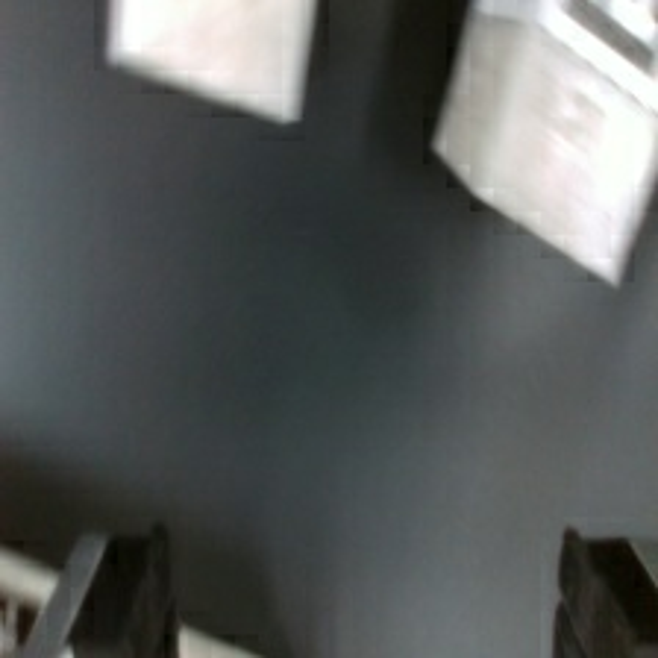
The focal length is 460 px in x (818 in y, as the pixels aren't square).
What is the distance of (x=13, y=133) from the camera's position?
107 millimetres

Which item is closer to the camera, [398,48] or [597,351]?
[398,48]

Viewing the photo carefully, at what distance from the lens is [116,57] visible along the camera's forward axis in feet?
0.346

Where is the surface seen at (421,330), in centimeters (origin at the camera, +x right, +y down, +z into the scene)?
(2.4, 0.1, 12.5)

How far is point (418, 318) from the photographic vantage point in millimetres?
124

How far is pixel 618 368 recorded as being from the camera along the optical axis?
13.1 cm

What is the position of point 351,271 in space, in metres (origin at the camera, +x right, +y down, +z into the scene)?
(0.004, -0.008, 0.120)

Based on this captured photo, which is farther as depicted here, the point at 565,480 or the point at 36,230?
the point at 565,480

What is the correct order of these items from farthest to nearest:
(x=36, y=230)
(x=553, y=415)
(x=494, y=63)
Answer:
(x=553, y=415) → (x=36, y=230) → (x=494, y=63)

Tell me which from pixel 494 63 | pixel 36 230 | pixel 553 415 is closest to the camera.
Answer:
pixel 494 63

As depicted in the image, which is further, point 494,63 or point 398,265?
point 398,265

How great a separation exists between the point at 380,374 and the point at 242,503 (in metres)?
0.044

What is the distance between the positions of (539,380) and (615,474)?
1.26 inches

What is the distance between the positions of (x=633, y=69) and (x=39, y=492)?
149 mm

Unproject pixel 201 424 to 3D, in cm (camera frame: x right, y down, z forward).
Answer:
(-3.6, 1.5, 12.6)

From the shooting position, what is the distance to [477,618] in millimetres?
146

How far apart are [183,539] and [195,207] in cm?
5.5

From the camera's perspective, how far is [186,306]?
119mm

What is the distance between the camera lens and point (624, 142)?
0.279 feet

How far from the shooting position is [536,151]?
0.084 metres

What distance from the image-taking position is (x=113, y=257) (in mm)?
115

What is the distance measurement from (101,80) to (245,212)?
0.036 metres

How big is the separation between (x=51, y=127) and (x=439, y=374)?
0.102m
